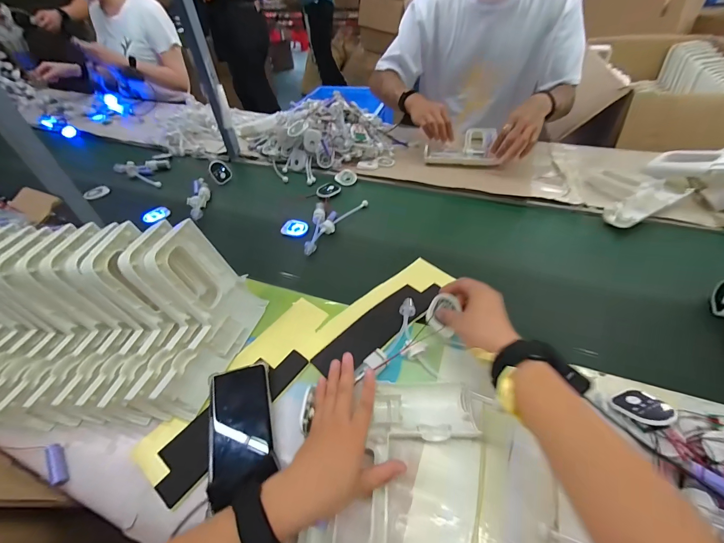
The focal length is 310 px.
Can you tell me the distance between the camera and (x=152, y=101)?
1.275 meters

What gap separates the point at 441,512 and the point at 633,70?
2.070m

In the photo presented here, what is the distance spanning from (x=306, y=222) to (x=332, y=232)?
75mm

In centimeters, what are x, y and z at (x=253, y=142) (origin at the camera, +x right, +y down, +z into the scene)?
(-33.5, -40.0, 96.4)

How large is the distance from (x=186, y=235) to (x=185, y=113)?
814 mm

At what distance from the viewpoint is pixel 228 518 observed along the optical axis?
28.0 cm

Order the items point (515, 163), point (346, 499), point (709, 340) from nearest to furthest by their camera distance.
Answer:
point (346, 499) < point (709, 340) < point (515, 163)

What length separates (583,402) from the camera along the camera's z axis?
0.255 metres

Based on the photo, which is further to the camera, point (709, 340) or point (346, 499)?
point (709, 340)

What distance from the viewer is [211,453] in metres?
0.368

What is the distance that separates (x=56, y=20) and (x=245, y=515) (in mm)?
2075

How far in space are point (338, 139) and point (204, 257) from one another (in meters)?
0.555

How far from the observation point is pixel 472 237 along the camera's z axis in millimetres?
775

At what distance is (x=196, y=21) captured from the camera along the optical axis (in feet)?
2.333

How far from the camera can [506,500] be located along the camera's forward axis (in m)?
0.337

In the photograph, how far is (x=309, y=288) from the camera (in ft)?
2.018

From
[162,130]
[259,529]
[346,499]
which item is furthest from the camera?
[162,130]

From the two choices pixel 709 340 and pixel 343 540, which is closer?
pixel 343 540

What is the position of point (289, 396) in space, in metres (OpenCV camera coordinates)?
(-0.099, 0.170, 0.424)

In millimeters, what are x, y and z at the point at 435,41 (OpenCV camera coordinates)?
(225, -700, 949)

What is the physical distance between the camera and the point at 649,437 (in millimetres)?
355

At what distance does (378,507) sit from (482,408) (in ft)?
0.572
